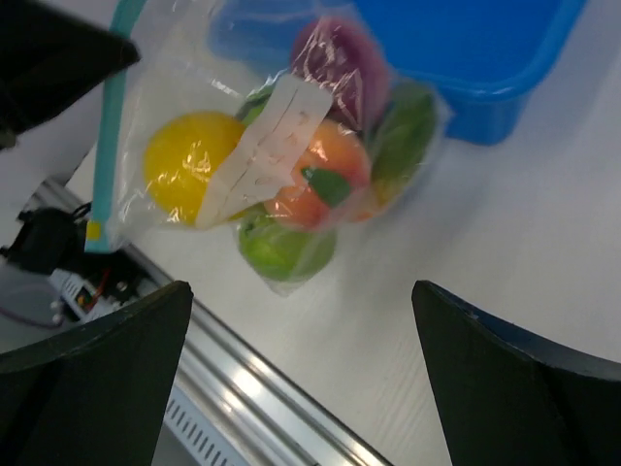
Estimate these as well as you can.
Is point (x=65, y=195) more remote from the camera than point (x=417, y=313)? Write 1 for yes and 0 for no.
1

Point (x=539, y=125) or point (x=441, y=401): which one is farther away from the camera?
That's point (x=539, y=125).

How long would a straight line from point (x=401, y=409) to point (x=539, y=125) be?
My estimate is 310 mm.

